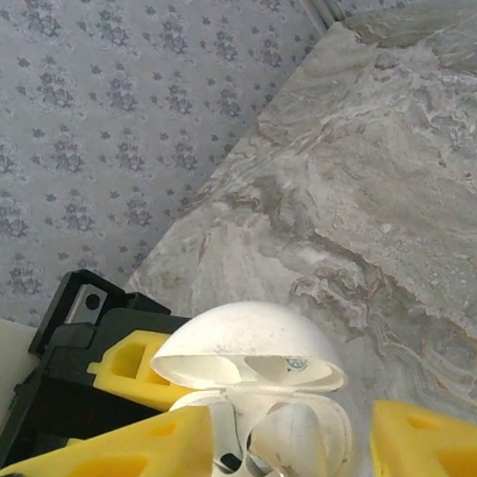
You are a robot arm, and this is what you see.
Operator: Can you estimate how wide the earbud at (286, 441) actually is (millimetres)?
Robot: My estimate is 17 millimetres.
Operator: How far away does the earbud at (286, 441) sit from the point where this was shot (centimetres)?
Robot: It's 9.5 centimetres away.
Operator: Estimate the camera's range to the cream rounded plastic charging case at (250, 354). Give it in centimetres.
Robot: The camera is 9.7 centimetres from the cream rounded plastic charging case at (250, 354).
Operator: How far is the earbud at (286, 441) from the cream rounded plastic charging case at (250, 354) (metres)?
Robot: About 0.020 metres apart.
